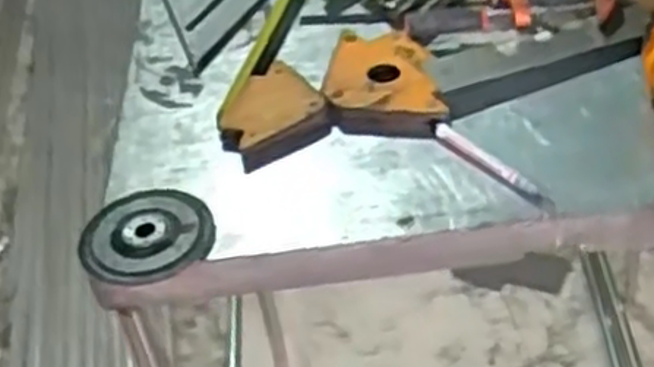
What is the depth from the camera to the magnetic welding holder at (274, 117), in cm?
79.0
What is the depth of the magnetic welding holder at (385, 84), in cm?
80.0
